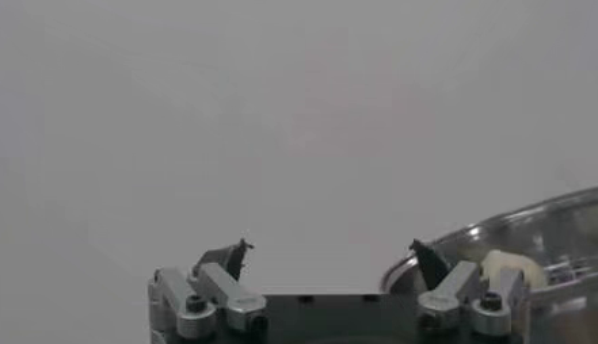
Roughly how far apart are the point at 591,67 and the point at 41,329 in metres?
0.940

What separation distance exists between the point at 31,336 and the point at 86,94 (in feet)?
1.107

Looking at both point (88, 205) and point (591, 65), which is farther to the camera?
point (591, 65)

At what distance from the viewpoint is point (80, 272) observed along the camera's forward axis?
625mm

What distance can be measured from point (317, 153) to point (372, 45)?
0.191 metres

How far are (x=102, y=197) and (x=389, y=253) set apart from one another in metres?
0.423

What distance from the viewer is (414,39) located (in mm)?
694

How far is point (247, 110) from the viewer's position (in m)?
0.658

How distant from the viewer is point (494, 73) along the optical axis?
2.329 feet

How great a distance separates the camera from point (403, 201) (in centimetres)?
68.0

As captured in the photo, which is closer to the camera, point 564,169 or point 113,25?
point 113,25

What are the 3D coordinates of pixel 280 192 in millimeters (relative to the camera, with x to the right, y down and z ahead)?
(-27, 30, 659)

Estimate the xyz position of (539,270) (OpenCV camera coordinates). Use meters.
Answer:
(0.243, 0.099, 0.449)

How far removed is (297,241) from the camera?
65.9cm

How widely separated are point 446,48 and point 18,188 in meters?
0.667

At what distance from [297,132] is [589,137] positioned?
489 millimetres

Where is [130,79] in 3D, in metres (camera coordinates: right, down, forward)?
(-0.241, -0.134, 0.638)

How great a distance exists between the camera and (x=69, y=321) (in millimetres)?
621

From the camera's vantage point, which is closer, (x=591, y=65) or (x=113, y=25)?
(x=113, y=25)

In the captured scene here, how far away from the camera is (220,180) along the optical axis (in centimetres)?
65.0

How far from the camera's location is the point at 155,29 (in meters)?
0.643
